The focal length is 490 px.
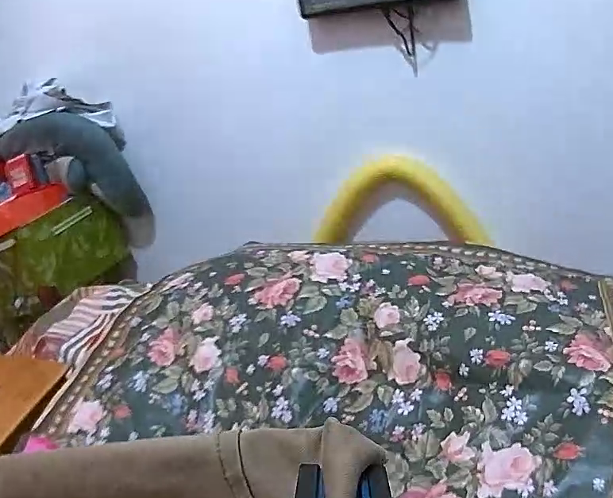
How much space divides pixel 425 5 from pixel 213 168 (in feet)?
2.677

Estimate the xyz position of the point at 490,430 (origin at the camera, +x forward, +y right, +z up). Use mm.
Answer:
(391, 163, -155)

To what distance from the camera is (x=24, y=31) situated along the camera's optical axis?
1.575 m

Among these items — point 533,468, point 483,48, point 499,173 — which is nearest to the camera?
point 533,468

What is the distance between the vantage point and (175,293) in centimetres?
72.1

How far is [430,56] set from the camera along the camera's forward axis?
117.5cm

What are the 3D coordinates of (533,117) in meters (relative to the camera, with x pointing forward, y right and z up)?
(1.135, 0.564, 0.361)

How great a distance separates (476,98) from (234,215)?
835mm

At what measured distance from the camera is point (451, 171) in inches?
50.55

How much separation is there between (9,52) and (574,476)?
86.83 inches

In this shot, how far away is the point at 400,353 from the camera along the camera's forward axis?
50.9cm

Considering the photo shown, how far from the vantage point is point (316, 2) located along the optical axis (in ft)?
3.744

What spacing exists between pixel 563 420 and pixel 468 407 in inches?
3.73

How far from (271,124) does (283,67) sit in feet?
0.575

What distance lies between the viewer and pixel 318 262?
68.1 centimetres

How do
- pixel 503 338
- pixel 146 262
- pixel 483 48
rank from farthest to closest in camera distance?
pixel 146 262
pixel 483 48
pixel 503 338

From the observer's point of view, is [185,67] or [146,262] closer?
[185,67]

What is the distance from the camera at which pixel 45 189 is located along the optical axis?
1457 mm

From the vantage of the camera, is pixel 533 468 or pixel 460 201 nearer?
pixel 533 468

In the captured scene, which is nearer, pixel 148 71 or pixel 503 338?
pixel 503 338

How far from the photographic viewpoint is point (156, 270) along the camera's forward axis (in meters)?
1.843

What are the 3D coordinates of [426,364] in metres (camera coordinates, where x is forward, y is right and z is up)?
(0.483, 0.124, -0.117)

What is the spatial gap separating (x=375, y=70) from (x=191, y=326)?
0.896 meters
